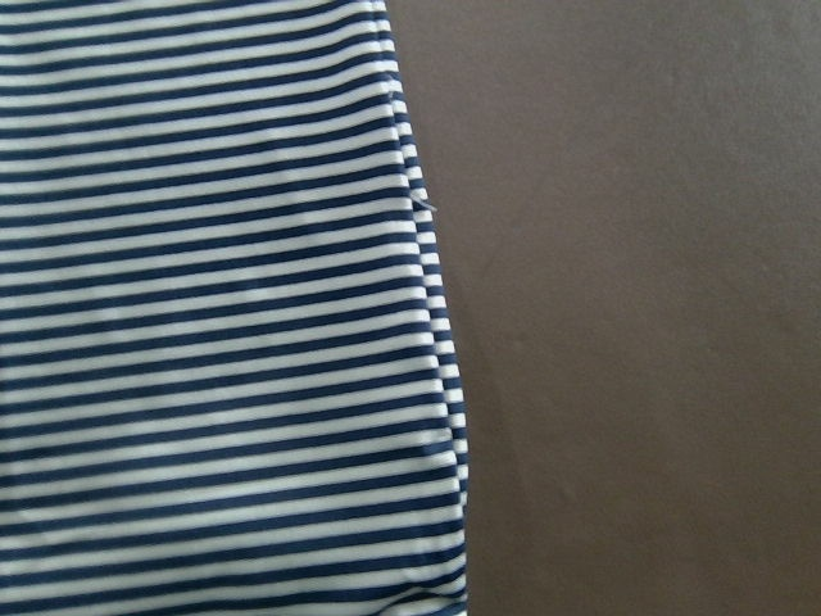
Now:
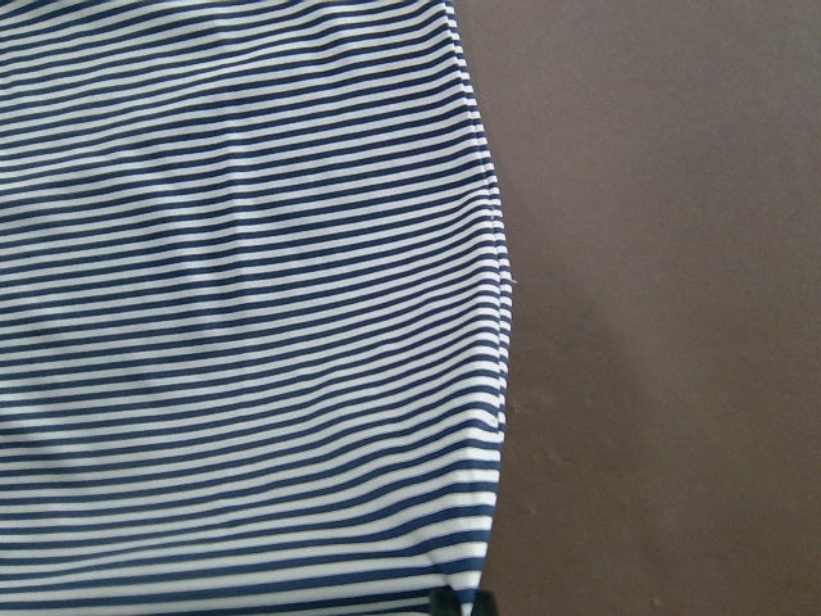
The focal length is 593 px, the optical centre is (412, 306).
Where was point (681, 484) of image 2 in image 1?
[646, 459]
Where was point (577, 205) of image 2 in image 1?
[506, 63]
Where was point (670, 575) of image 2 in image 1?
[630, 589]
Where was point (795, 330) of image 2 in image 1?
[796, 243]
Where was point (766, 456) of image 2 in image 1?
[758, 416]
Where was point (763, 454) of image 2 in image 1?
[755, 414]
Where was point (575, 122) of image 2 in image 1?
out of view
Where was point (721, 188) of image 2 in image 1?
[700, 46]
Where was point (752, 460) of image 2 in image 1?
[740, 422]
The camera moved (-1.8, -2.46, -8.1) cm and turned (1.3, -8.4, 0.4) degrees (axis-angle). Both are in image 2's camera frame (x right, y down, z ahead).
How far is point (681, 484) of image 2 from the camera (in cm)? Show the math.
Same point in image 1: (646, 459)
Lens distortion: small
Corrected for the turn = (646, 459) rotated by (-1.3, 8.4, -0.4) degrees = (757, 483)
Shift in x = 757 − 681 = 76 px
Pixels from centre = 757 − 412 = 345 px
Depth = (focal length × move right − pixels from centre × move ahead) / shift = (593 × (-1.8) − 345 × (-8.1)) / 76 = (-1067.4 − (-2794.5)) / 76 = 1727.1 / 76 = 22.7 cm
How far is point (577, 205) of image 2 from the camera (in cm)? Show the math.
Same point in image 1: (506, 63)
Lens distortion: small
Corrected for the turn = (506, 63) rotated by (-1.3, 8.4, -0.4) degrees = (595, 70)
Shift in y = 70 − 205 = -135 px
Pixels from centre = 70 − 306 = -236 px
Depth = (focal length × move down − pixels from centre × move ahead) / shift = (593 × (-2.46) − (-236) × (-8.1)) / (-135) = (-1458.78 − 1911.6) / (-135) = -3370.38 / (-135) = 25.0 cm
